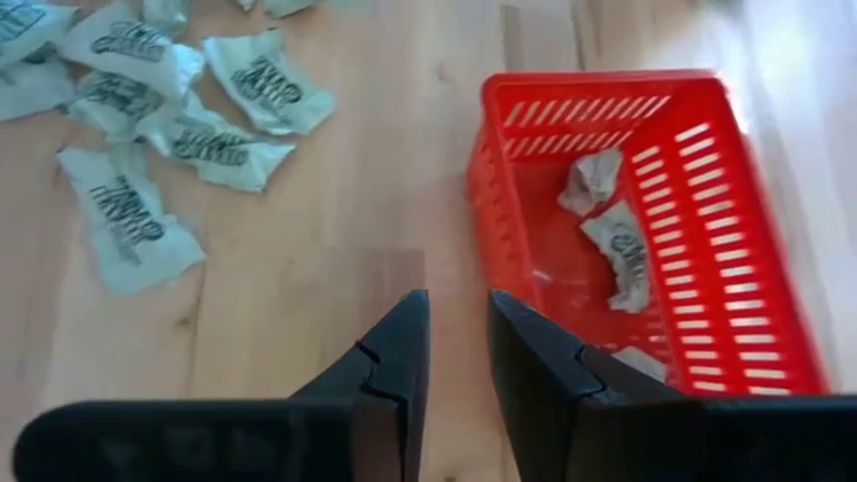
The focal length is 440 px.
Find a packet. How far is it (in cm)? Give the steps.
Location: (147, 248)
Edge pixels: (110, 150), (159, 281)
Span in the image = √((159 − 110)² + (281 − 150)²) = 140 px
Real span ≈ 5.3 cm
Distance = focal length × real span ÷ span in the image = 440 × 5.3 ÷ 140 = 16.7 cm
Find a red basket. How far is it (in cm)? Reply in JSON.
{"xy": [718, 328], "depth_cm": 18.9}
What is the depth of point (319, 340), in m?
0.171
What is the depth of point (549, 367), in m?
0.069
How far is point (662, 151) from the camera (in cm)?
20.3
